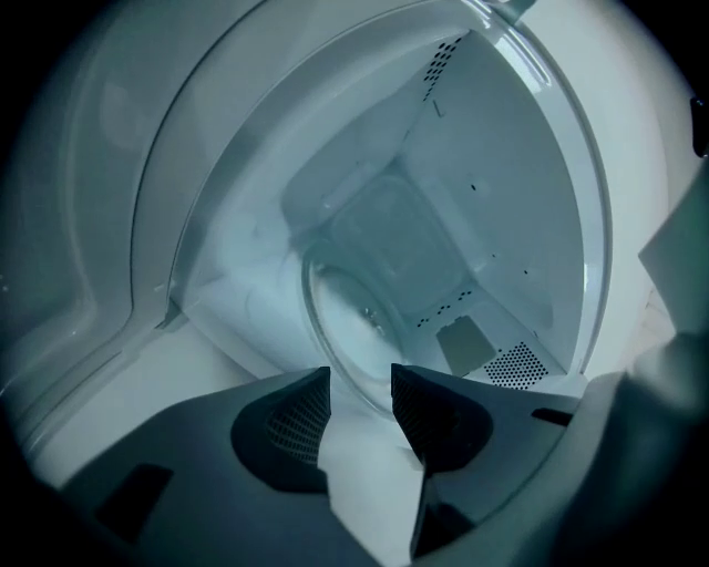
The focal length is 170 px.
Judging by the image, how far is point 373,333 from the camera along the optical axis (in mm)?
226

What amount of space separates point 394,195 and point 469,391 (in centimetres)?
29.1

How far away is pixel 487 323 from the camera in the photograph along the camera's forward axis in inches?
9.03

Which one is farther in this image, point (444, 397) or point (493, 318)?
point (493, 318)

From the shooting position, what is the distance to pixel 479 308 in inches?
10.22

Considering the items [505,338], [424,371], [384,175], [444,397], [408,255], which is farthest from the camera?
[408,255]

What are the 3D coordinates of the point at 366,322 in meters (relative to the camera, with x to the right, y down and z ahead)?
(0.009, 0.057, 0.227)

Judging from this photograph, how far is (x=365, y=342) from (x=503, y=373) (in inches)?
7.84

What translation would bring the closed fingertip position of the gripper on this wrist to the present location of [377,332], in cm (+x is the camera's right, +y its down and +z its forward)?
(1.8, 2.0, 12.4)

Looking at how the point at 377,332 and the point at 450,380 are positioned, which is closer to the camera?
the point at 450,380

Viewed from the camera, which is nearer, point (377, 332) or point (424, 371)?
point (424, 371)

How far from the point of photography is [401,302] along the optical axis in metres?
0.345

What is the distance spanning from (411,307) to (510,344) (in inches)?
7.80

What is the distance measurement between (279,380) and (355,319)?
0.144m

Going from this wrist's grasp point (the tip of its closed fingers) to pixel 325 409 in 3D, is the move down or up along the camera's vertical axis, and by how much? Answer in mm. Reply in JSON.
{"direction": "down", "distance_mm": 25}

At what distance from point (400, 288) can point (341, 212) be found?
7.34 inches

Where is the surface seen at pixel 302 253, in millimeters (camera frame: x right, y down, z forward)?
(-70, -36, 201)

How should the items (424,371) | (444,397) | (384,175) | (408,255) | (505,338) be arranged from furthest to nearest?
(408,255) > (384,175) > (505,338) > (424,371) > (444,397)

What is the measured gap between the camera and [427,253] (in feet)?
0.995

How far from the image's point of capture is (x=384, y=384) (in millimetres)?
181

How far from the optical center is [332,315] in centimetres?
18.5

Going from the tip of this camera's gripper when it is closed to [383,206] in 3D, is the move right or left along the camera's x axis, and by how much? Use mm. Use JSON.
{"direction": "right", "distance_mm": 35}

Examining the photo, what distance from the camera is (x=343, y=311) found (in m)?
0.204

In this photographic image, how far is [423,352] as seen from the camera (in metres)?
0.281

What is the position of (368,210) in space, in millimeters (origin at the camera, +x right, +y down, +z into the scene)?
(16, -125, 282)

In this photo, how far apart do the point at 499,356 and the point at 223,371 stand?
31.8 centimetres

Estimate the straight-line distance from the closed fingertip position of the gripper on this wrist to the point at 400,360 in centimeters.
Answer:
16.1
